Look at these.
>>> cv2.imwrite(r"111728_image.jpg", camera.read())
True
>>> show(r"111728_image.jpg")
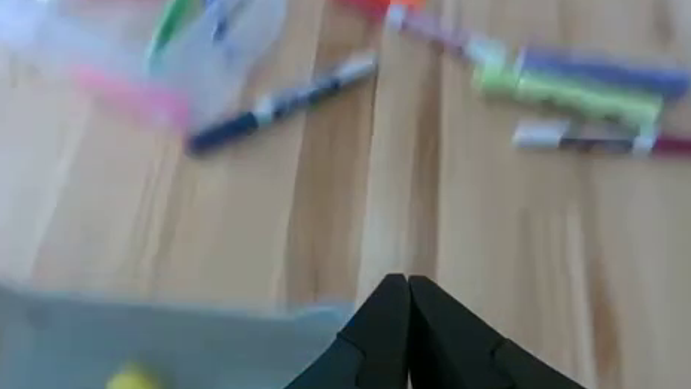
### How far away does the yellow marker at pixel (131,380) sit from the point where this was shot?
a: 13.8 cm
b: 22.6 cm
b

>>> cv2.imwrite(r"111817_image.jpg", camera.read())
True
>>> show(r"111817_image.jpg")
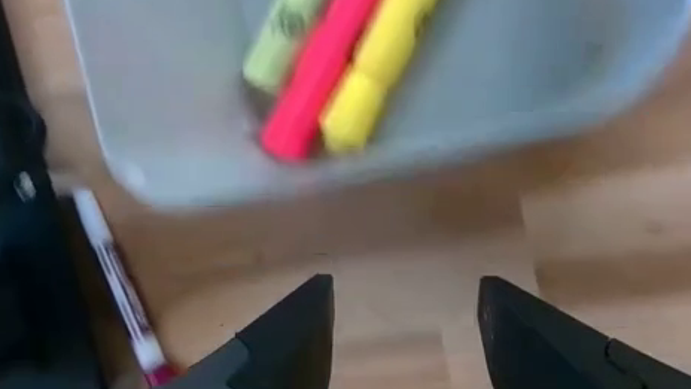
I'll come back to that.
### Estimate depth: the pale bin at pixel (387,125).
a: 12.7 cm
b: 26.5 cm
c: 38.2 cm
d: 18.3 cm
d

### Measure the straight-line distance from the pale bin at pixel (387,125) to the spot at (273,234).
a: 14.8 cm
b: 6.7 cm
b

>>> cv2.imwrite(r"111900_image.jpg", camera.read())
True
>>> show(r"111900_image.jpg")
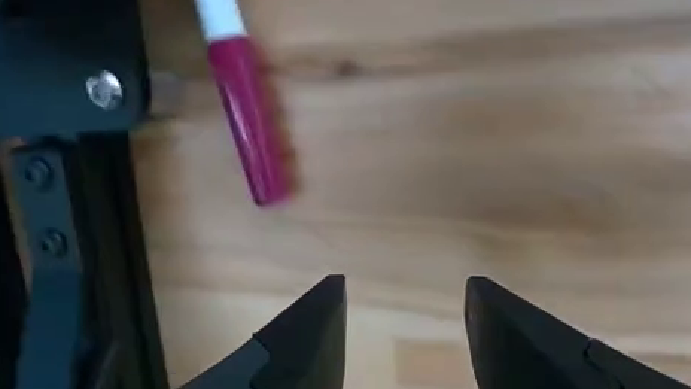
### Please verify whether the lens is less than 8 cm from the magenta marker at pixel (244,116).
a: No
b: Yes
a

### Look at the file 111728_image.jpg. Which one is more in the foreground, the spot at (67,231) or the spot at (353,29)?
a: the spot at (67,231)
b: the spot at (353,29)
a

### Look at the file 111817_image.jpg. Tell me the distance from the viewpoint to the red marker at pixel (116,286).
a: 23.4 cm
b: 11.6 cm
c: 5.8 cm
a

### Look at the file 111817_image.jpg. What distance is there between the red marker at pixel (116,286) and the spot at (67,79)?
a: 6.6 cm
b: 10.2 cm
b

